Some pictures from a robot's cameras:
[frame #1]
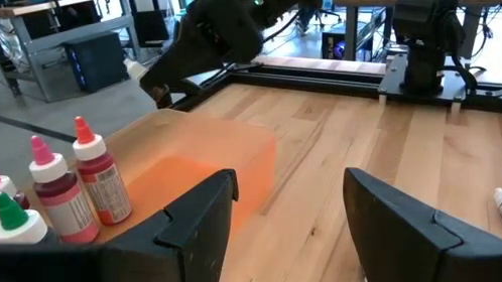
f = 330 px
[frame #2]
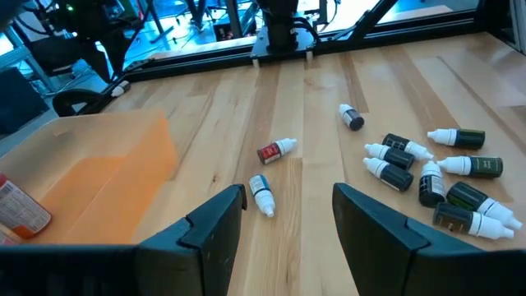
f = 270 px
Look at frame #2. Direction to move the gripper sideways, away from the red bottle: right.
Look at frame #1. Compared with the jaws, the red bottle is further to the left in the image.
